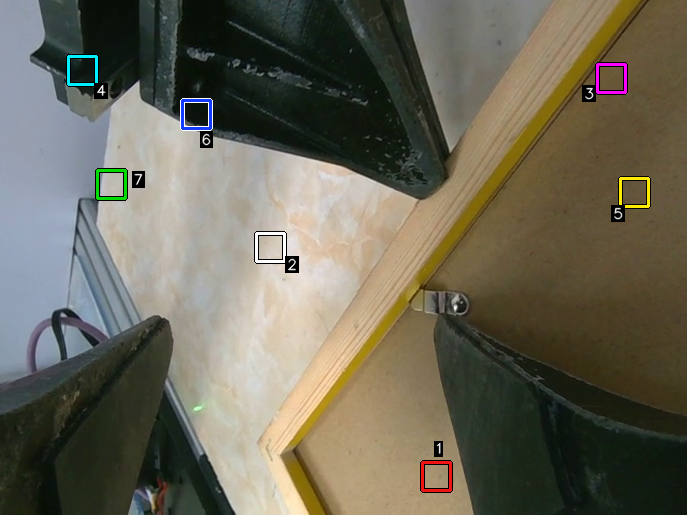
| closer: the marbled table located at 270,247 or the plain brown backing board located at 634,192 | The plain brown backing board. |
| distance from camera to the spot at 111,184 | 44.4 cm. |
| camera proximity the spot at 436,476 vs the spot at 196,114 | The spot at 196,114. |
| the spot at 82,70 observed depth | 10.6 cm. |
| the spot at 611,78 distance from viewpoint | 11.5 cm. |
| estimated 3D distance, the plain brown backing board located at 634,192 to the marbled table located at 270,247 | 17.1 cm. |
